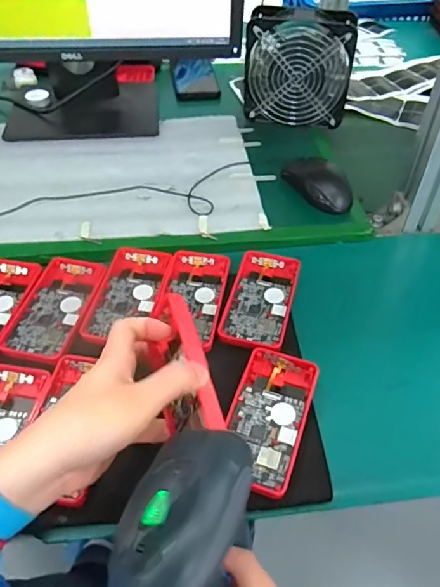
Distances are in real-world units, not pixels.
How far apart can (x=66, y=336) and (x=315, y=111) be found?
0.489m

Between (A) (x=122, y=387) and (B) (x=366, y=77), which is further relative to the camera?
(B) (x=366, y=77)

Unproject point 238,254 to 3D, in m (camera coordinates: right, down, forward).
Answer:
(0.021, -0.043, 0.531)

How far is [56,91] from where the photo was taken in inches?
30.22

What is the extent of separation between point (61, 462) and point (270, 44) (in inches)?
24.20

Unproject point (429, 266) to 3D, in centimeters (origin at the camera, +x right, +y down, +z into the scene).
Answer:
(26.1, -3.3, 58.7)

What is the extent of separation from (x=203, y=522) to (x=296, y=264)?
0.318 m

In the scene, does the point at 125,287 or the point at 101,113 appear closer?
the point at 125,287

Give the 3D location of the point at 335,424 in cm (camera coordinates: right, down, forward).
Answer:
(12.6, 14.4, 52.0)

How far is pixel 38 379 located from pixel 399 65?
0.883 meters

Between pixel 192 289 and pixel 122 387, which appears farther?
pixel 192 289

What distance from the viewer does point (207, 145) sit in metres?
0.693

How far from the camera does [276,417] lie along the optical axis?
0.392 meters

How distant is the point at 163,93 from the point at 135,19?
163 mm

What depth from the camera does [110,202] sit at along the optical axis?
1.969 ft

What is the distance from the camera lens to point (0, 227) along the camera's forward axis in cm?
55.9

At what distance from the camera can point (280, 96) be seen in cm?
69.8

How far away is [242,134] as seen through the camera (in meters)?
0.709

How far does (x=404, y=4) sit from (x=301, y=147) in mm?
717

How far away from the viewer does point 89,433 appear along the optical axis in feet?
0.930

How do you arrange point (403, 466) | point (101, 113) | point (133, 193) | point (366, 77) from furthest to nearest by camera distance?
point (366, 77) > point (101, 113) > point (133, 193) > point (403, 466)

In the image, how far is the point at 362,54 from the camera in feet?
3.289

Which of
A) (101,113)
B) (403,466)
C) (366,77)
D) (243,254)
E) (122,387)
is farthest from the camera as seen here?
(366,77)
